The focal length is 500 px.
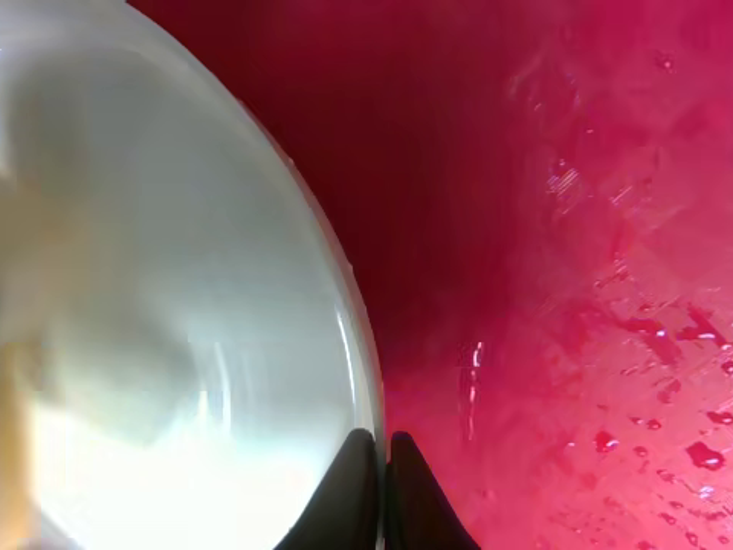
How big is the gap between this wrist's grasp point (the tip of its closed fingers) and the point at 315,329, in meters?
0.03

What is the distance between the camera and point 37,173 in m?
0.13

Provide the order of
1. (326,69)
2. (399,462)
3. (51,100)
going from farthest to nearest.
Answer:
(51,100) → (326,69) → (399,462)

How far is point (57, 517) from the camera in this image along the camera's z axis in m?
0.16

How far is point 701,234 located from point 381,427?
0.251 feet

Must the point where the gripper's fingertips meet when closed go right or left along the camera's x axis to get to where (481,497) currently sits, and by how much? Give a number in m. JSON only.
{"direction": "right", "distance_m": 0.025}

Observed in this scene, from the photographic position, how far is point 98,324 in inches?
5.32

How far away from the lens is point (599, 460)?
10.2 centimetres

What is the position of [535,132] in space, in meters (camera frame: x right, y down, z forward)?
(0.031, -0.026, 0.091)

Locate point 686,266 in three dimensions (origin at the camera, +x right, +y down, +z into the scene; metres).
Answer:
(0.058, -0.002, 0.087)

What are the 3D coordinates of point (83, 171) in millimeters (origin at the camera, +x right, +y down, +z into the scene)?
(-71, -26, 124)

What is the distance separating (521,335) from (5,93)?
0.14 m

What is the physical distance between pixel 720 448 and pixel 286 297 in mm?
93

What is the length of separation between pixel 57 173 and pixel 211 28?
0.187 ft

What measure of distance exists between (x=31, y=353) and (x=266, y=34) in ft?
0.38

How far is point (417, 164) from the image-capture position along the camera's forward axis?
0.10m

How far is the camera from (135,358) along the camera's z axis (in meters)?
0.13

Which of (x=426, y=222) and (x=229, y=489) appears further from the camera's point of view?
(x=229, y=489)

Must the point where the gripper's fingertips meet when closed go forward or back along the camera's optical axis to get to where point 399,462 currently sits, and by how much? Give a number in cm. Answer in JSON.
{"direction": "back", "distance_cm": 1.7}

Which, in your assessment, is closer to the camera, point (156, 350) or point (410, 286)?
point (410, 286)

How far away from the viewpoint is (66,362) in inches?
5.63

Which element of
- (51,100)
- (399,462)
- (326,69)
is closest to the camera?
(399,462)

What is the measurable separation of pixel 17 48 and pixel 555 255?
0.444 ft

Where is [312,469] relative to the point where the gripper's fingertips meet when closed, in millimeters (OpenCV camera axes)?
(-16, 14, 28)

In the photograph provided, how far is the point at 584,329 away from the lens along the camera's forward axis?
9.7cm

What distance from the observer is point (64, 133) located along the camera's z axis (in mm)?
124
